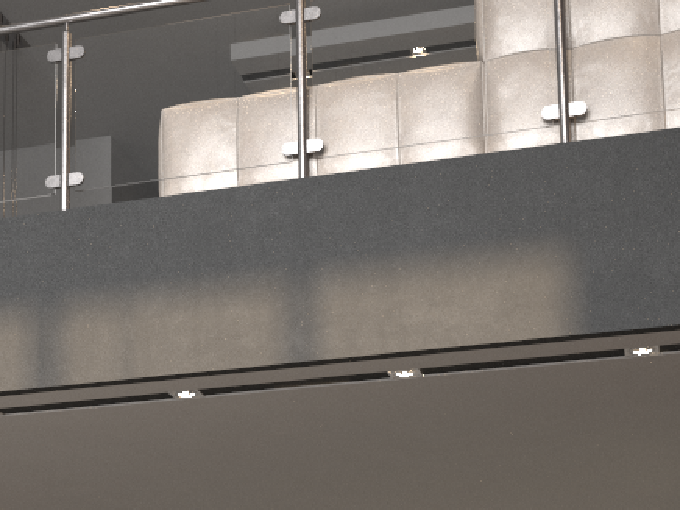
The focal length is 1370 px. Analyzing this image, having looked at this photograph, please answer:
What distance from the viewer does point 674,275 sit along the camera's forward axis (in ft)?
13.4

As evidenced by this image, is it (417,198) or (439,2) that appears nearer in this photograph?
(417,198)

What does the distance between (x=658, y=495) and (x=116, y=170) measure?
2977 mm

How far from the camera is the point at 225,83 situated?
4.77 metres

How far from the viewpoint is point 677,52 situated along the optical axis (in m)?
4.42

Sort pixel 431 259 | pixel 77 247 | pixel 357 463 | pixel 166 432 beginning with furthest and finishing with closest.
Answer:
pixel 357 463 → pixel 166 432 → pixel 77 247 → pixel 431 259

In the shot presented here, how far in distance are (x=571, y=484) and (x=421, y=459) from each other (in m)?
0.87

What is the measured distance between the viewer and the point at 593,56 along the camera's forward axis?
4.48 meters

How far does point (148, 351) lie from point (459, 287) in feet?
3.30

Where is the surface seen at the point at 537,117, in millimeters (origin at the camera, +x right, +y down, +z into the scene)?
(608, -406, 4456)

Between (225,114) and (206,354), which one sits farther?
(225,114)

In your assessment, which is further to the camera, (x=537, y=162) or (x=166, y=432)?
(x=166, y=432)

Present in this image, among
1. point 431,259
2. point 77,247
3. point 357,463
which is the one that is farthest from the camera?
point 357,463

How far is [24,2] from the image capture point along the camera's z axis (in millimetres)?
8597

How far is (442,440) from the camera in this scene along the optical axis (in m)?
5.20

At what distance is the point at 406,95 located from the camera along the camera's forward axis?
4591 millimetres

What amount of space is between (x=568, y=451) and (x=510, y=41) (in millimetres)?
1679

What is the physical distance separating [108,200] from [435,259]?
20.0 ft

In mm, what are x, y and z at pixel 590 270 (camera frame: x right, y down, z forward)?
(738, 50, 4150)

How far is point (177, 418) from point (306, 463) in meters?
0.85

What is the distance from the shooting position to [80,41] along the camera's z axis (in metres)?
4.97

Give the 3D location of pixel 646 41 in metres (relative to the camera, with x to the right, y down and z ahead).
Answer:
(0.93, -0.63, 4.46)

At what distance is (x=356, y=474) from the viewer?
5.70 meters
